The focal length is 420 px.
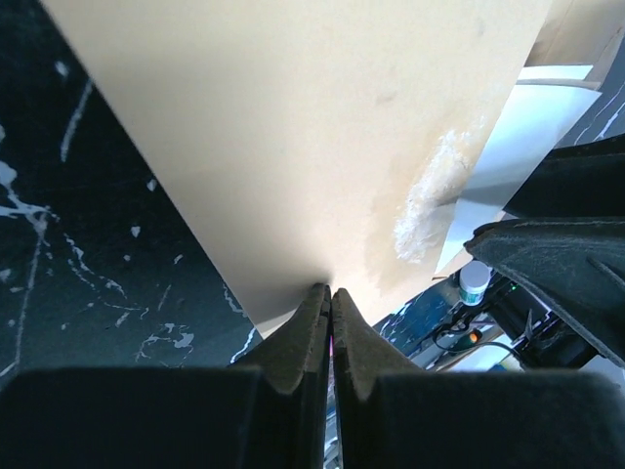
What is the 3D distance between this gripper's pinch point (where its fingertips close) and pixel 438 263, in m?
0.074

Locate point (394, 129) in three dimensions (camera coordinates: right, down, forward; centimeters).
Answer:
(1.9, -2.4, 9.7)

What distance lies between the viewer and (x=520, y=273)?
0.140m

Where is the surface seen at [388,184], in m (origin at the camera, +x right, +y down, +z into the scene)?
(0.021, -0.014, 0.115)

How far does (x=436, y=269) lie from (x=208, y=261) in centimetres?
13.7

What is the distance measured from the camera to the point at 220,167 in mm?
75

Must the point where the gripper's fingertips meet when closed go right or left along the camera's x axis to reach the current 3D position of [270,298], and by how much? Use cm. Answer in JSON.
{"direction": "left", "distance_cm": 1.8}

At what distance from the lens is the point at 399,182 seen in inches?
4.64

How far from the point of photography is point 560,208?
15.5 centimetres

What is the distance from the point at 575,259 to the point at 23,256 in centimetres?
14.2

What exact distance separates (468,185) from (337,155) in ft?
0.236

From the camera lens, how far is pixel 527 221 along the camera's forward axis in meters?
0.131

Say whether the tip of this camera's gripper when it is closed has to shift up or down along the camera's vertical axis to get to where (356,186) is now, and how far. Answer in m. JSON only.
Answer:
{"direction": "up", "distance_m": 0.031}

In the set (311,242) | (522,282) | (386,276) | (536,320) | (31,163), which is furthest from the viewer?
(536,320)

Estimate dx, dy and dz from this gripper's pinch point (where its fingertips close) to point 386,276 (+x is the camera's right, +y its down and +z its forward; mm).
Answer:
(25, -2, 22)

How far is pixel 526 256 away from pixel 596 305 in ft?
0.134

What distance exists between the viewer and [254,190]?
0.280 feet

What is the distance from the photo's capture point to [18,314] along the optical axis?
7.4 cm

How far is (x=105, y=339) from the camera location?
96 millimetres

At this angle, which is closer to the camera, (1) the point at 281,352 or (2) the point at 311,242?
(1) the point at 281,352

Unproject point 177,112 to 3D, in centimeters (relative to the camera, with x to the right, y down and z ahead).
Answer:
(-1.9, -1.8, 6.2)

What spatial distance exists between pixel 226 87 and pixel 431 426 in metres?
0.053

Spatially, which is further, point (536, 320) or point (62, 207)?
point (536, 320)

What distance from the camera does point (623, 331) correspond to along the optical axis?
5.81 inches

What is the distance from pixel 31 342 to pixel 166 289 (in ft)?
0.086

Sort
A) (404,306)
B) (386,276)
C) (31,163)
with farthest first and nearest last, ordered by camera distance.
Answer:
(404,306) > (386,276) > (31,163)

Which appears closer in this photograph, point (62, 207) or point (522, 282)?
point (62, 207)
